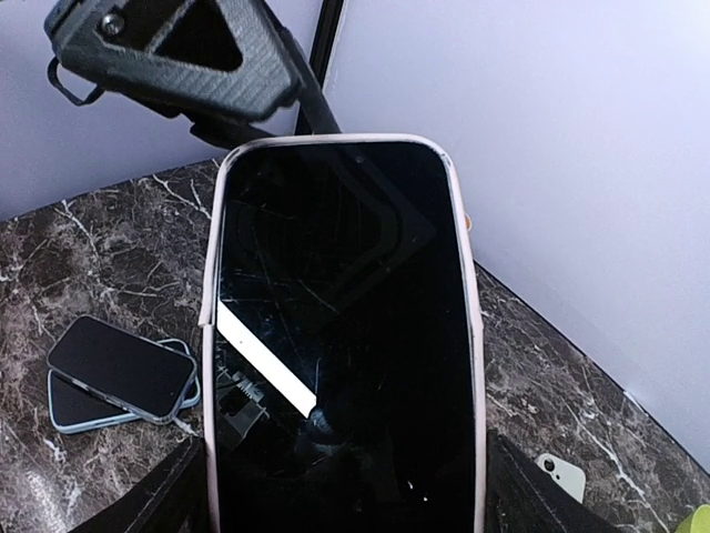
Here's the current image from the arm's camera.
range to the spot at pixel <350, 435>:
8.6 cm.
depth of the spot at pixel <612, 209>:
44.6 cm.
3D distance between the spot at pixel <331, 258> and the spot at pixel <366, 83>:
68.2 cm.
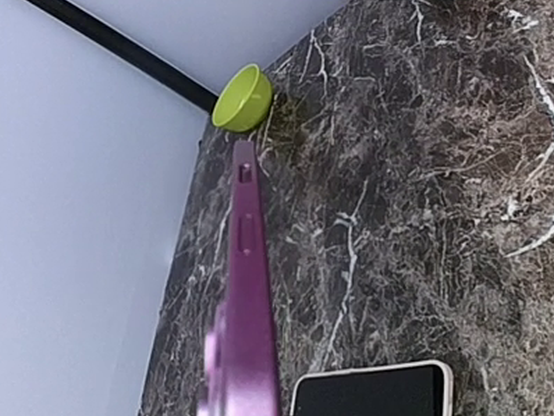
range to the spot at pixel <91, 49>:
84.1 cm.
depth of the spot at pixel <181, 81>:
94.5 cm.
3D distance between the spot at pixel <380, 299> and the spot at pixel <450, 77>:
22.6 cm.
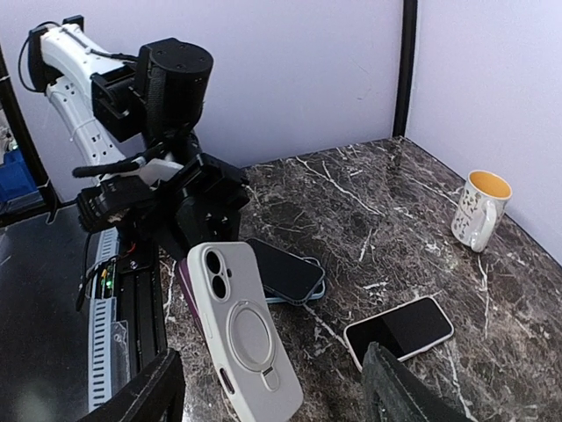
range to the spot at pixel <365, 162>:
71.6 cm.
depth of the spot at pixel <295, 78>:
69.4 cm.
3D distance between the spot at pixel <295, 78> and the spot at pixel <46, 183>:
67.3 cm.
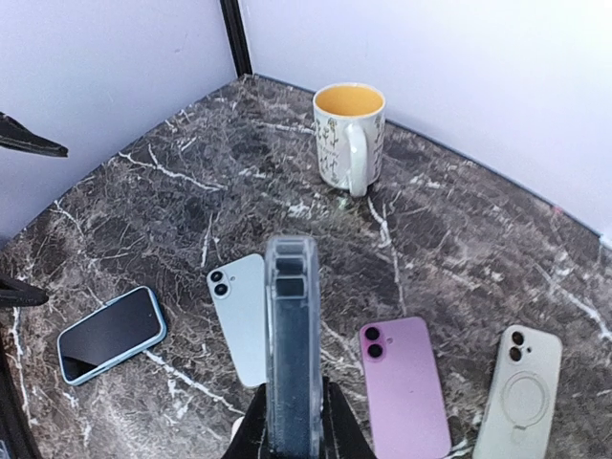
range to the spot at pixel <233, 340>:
31.6 cm.
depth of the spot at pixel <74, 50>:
44.6 cm.
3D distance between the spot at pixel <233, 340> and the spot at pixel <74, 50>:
58.0 cm.
